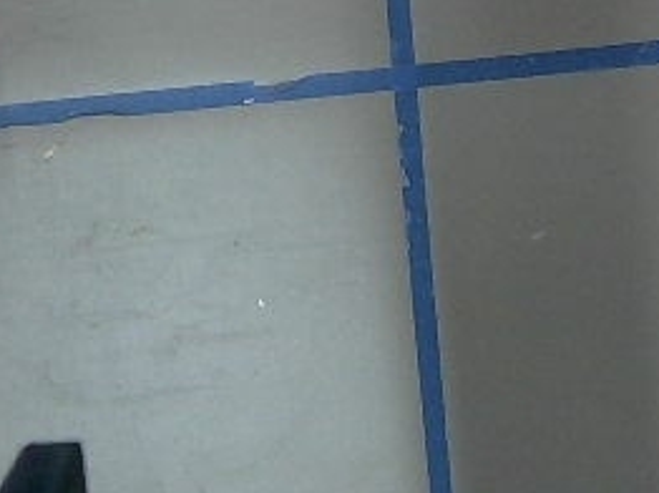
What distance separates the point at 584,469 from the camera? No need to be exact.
Around 0.53m.
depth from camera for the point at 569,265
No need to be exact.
Around 0.51m.
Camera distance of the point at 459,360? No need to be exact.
Around 0.52m.
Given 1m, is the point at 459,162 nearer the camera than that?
Yep.
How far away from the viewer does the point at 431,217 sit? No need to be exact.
Around 0.51m.
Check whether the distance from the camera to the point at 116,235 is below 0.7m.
Yep.
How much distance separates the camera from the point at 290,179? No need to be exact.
Around 0.50m.
